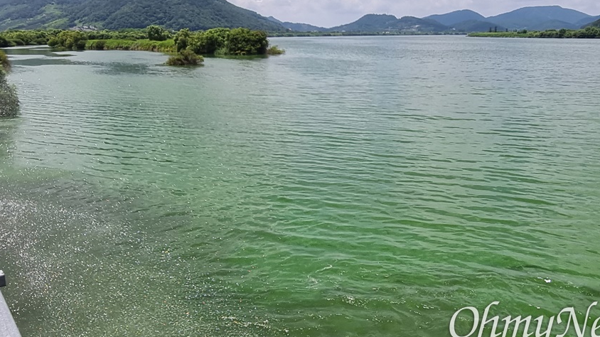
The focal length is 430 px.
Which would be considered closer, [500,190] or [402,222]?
[402,222]

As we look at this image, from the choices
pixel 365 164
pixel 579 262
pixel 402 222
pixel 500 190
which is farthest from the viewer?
pixel 365 164

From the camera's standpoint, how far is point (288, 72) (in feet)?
235

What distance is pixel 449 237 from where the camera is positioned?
13945 mm

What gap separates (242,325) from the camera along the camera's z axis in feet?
32.2

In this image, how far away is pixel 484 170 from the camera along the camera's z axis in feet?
66.5

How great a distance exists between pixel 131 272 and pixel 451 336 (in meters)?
8.40

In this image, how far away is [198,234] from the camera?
46.8 feet

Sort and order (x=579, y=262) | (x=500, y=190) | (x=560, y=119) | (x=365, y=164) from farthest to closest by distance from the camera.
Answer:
(x=560, y=119), (x=365, y=164), (x=500, y=190), (x=579, y=262)

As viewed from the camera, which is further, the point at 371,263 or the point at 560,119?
the point at 560,119

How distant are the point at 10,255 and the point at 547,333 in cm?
1440

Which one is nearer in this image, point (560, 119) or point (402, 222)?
point (402, 222)

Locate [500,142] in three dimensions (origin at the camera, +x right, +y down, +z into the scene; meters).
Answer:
(11.96, -1.55, 25.05)

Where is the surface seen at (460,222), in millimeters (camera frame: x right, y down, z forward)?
(5690, 1903, 14978)

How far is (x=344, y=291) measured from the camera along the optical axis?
11.1 metres

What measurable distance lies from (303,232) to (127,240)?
18.3 ft

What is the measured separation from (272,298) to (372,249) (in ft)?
12.6

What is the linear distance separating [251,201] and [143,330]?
790 centimetres

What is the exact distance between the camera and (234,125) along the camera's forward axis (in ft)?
102

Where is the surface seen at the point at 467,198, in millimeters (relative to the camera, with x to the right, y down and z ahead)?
(6763, 1191, 17038)

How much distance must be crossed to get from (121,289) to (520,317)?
9.87 metres

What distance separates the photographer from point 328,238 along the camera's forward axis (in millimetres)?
14029

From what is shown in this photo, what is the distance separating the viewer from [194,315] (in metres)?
10.1
